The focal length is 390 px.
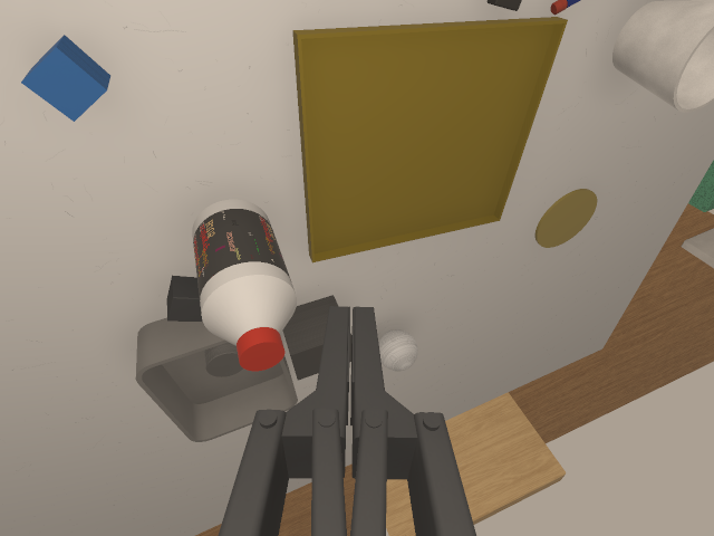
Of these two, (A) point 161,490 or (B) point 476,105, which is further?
(A) point 161,490

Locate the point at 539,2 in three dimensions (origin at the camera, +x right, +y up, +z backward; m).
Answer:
(0.149, 0.217, -0.319)

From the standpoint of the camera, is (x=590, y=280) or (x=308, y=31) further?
(x=590, y=280)

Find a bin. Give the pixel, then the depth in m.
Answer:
(202, 392), 0.487 m

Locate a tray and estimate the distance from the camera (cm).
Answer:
[415,125], 34.8 cm

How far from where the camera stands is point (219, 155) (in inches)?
12.05

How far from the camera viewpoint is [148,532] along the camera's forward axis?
27.45 inches

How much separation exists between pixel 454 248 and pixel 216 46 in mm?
336

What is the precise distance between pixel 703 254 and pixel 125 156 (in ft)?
9.09

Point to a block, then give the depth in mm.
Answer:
(67, 78), 219 mm

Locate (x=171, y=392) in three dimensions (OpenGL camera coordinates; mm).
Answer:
(-206, -138, -432)

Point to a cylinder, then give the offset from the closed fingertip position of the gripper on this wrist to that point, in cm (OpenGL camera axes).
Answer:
[222, 360], offset (-14.5, -7.8, -28.2)

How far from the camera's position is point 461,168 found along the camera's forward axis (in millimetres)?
400

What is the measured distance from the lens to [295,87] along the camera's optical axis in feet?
0.96

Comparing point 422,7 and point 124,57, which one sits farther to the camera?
point 422,7

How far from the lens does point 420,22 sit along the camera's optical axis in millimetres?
295

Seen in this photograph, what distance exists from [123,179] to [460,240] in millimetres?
358

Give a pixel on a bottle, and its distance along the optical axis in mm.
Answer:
(242, 281), 264 mm

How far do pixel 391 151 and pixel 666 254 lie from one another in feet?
8.42

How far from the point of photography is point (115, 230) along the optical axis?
0.32 m

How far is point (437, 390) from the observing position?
0.75 m

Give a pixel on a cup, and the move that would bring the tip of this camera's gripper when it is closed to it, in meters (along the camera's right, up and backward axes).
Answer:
(668, 49), offset (0.261, 0.204, -0.179)

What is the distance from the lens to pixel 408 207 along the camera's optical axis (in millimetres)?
409
